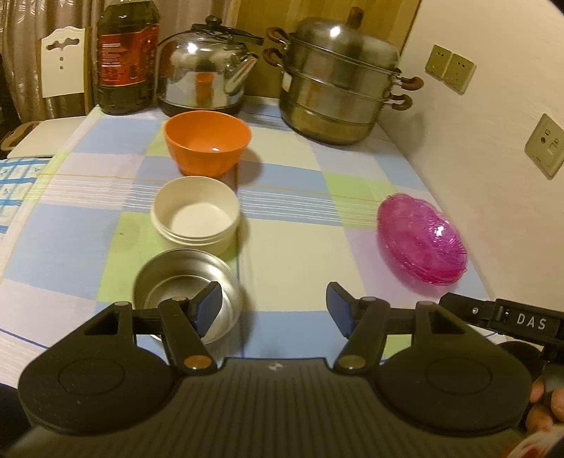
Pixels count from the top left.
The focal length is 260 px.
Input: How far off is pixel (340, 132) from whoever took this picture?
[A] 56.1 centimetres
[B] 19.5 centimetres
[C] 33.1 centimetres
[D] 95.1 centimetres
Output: A
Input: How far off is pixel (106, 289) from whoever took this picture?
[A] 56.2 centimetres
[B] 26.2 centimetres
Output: B
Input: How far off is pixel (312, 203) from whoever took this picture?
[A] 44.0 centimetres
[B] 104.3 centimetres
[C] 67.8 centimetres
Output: A
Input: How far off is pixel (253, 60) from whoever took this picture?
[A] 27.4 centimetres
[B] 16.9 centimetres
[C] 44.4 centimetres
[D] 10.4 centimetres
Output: C
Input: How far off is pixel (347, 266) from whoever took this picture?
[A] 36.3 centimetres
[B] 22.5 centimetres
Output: A
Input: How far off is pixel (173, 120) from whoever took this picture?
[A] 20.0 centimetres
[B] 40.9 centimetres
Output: B
